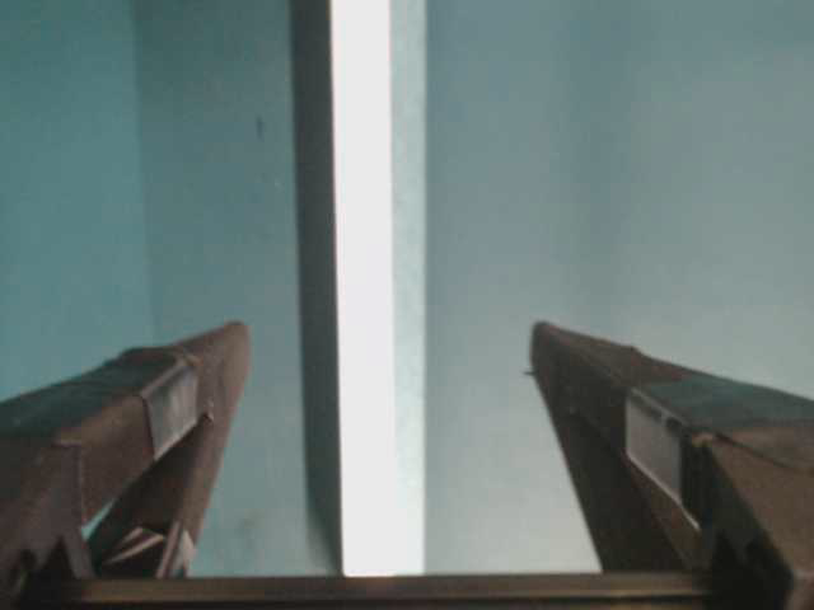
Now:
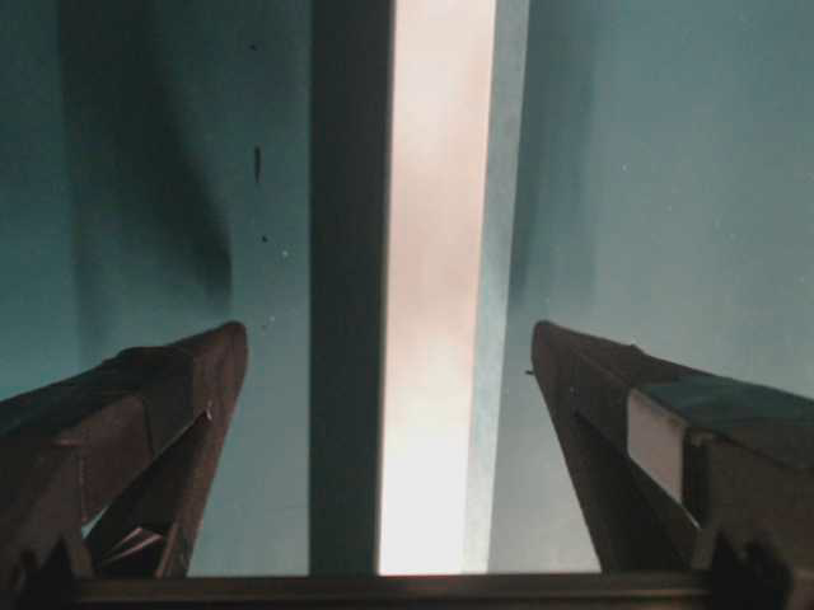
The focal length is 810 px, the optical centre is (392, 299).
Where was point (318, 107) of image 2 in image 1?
[295, 90]
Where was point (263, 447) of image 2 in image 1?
[267, 311]
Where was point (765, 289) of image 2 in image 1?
[589, 197]
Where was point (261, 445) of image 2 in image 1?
[266, 310]
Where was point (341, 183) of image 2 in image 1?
[311, 137]
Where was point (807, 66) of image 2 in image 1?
[599, 52]
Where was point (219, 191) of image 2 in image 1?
[235, 145]
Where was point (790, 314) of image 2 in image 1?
[607, 213]
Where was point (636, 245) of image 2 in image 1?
[502, 172]
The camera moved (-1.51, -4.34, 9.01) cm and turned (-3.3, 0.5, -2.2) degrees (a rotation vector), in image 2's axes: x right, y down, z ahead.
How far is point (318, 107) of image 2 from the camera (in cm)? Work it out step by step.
Match in image 1: (295, 90)
Lens distortion: small
With the camera's turn undone = (295, 90) rotated by (3.3, -0.5, 2.2) degrees = (295, 35)
Shift in y = 35 - 107 = -72 px
Pixels from centre = 35 - 299 = -264 px
Depth = (focal length * move down - pixels from centre * move ahead) / shift = (810 * (-4.34) - (-264) * 9.01) / (-72) = (-3515.4 - (-2378.64)) / (-72) = -1136.76 / (-72) = 15.8 cm
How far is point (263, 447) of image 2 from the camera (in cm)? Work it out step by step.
Match in image 1: (267, 311)
Lens distortion: small
With the camera's turn undone = (267, 311) rotated by (3.3, -0.5, 2.2) degrees = (260, 259)
Shift in y = 259 - 447 = -188 px
Pixels from centre = 259 - 299 = -40 px
Depth = (focal length * move down - pixels from centre * move ahead) / shift = (810 * (-4.34) - (-40) * 9.01) / (-188) = (-3515.4 - (-360.4)) / (-188) = -3155 / (-188) = 16.8 cm
